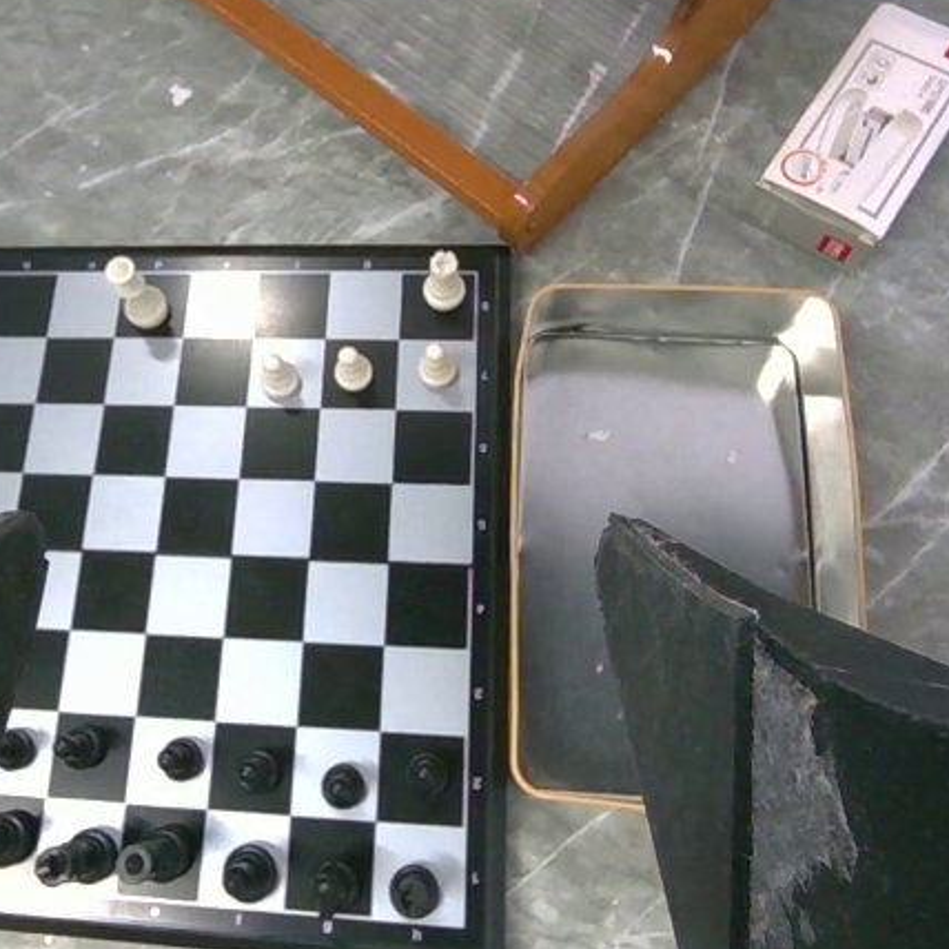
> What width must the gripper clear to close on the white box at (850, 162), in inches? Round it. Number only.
2
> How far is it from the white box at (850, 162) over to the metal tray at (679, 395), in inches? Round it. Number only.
5
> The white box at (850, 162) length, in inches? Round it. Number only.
4
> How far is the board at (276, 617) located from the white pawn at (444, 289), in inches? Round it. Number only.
6
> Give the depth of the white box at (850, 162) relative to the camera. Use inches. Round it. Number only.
15
